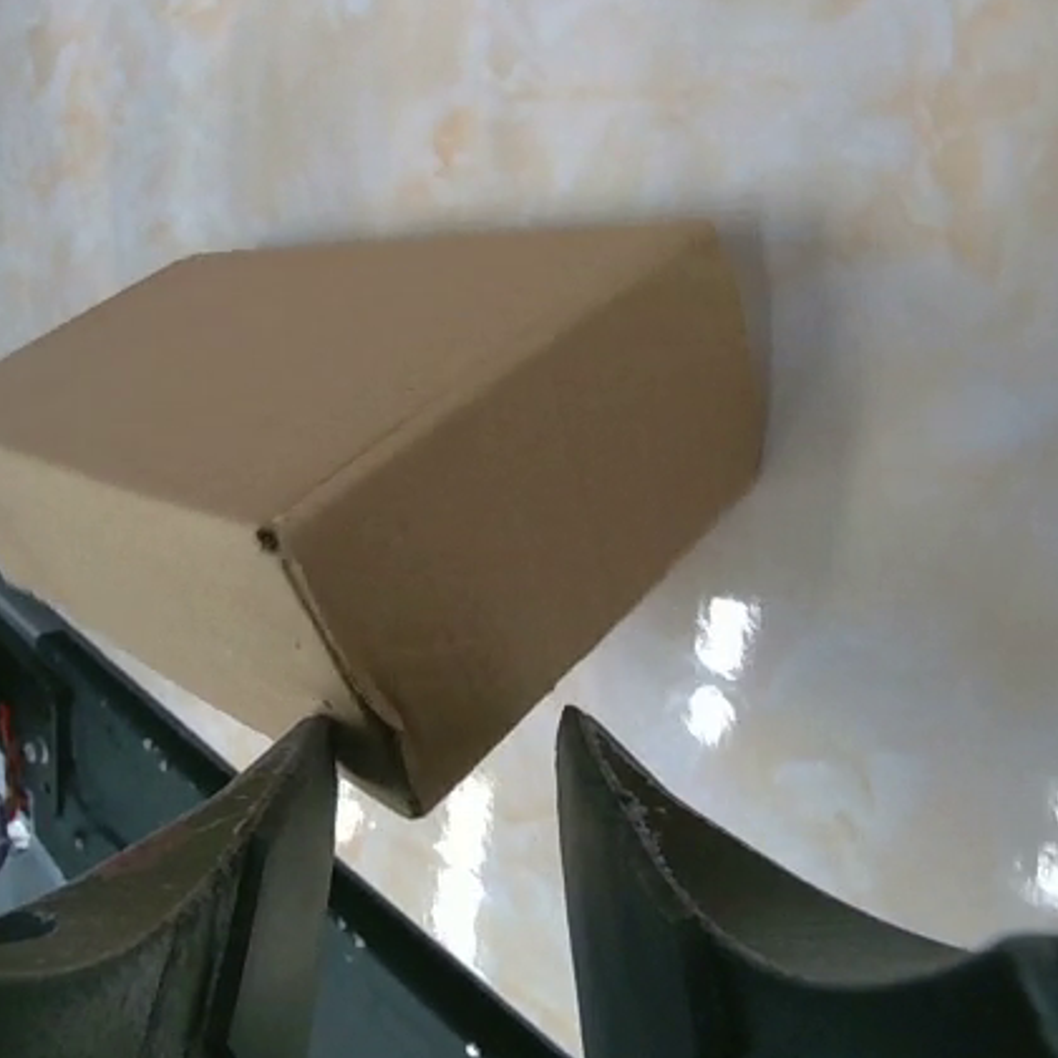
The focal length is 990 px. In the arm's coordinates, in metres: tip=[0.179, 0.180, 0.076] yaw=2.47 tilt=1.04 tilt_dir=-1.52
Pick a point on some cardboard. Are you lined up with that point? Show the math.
Cardboard: at (364, 482)
Going straight down, the gripper lands at: (448, 731)
Offset right in the image ≈ 0.007 m (measured parallel to the ground, though from here the point appears left of the landing spot)
Offset up in the image ≈ 0.038 m
Image right, in the arm's axes = (cos(yaw), sin(yaw)) = (cos(2.47), sin(2.47)) = (-0.783, 0.622)
Image up, in the arm's axes = (-sin(yaw), cos(yaw)) = (-0.622, -0.783)
Move = offset right × image right + offset up × image up = 0.007 × (-0.783, 0.622) + 0.038 × (-0.622, -0.783) = (-0.029, -0.025) m
Target = tip + move = (0.179, 0.180) + (-0.029, -0.025) = (0.150, 0.155) m
Distance to move = √((-0.029)² + (-0.025)²) = 0.038 m
Lined up (within 0.02 m)? 0.038 ≥ 0.02, so no
